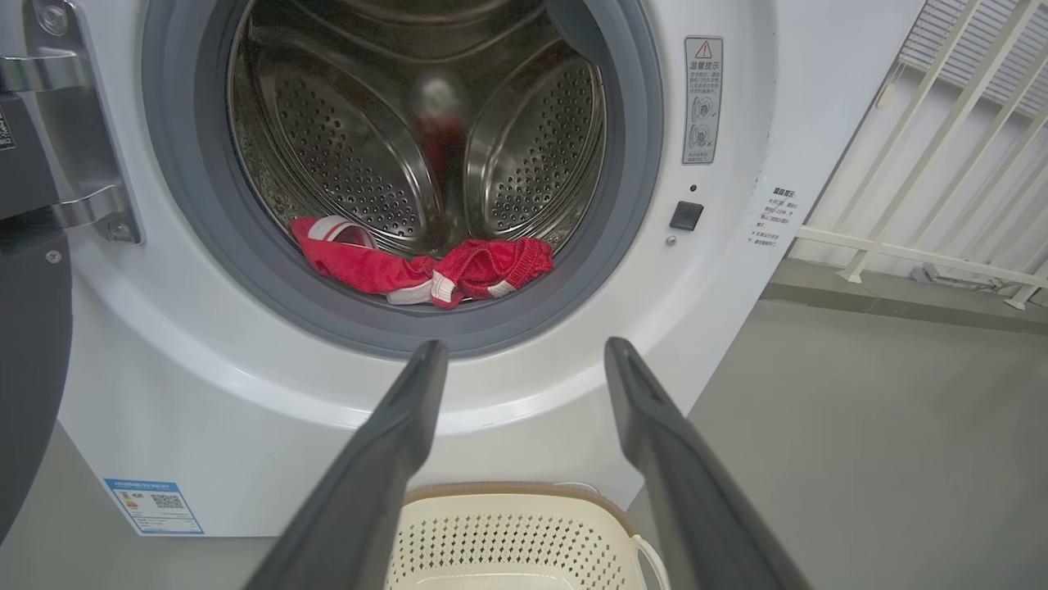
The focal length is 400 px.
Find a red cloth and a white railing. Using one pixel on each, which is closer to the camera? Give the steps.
Red cloth: pixel (485, 269), depth: about 41.5 cm
White railing: pixel (962, 215), depth: about 153.4 cm
Comparison: 41.5 < 153.4
Closer: red cloth
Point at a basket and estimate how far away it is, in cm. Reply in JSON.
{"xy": [489, 535], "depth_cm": 50.1}
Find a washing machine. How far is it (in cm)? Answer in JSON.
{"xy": [624, 129], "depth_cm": 28.4}
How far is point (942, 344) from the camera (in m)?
1.43
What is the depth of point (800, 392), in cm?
101.1
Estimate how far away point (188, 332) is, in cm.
31.8
